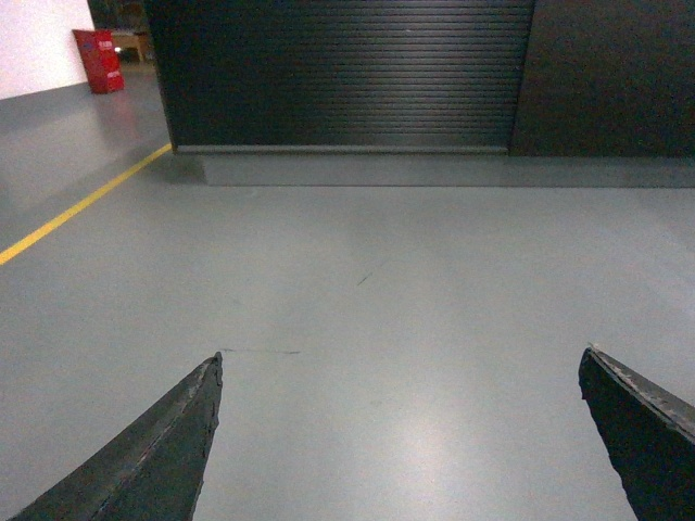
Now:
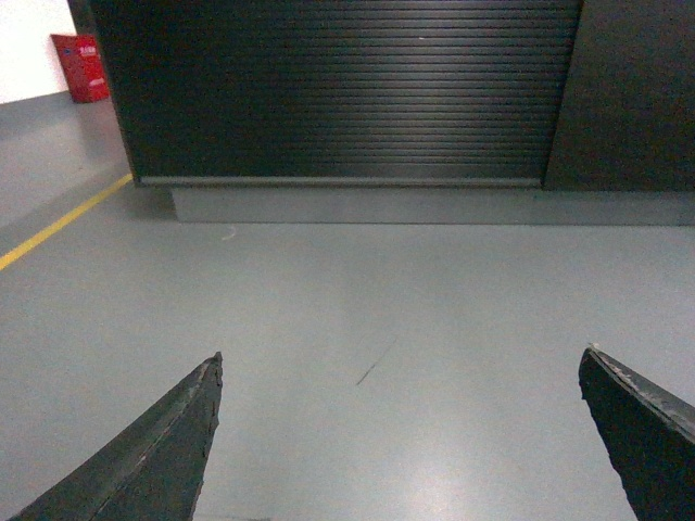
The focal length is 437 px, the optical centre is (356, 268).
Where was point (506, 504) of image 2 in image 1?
[477, 395]
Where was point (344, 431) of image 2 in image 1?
[349, 349]
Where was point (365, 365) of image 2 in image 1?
[366, 304]
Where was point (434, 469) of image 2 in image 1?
[422, 374]
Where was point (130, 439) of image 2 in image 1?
on the gripper
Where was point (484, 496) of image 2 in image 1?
[460, 391]
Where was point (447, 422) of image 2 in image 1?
[433, 343]
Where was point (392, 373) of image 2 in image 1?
[389, 310]
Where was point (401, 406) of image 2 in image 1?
[396, 332]
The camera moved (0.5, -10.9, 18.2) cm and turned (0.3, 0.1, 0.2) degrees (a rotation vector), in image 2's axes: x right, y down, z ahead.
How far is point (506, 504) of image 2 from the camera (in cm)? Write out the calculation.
In image 1: (477, 395)
Lens distortion: small
Without the rotation = (477, 395) rotated by (-0.3, -0.1, -0.2) degrees = (477, 397)
Parallax in y = 397 − 504 = -107 px
Pixels from centre = 397 − 268 = 129 px
Depth = (focal length × move down − pixels from centre × move ahead) ÷ parallax = (437 × (-10.9) − 129 × 18.2) ÷ (-107) = (-4763.3 − 2347.8) ÷ (-107) = -7111.1 ÷ (-107) = 66.5 cm
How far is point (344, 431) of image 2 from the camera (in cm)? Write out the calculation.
In image 1: (349, 349)
Lens distortion: small
Without the rotation = (349, 349) rotated by (-0.3, -0.1, -0.2) degrees = (349, 351)
Parallax in y = 351 − 431 = -80 px
Pixels from centre = 351 − 268 = 83 px
Depth = (focal length × move down − pixels from centre × move ahead) ÷ parallax = (437 × (-10.9) − 83 × 18.2) ÷ (-80) = (-4763.3 − 1510.6) ÷ (-80) = -6273.9 ÷ (-80) = 78.4 cm
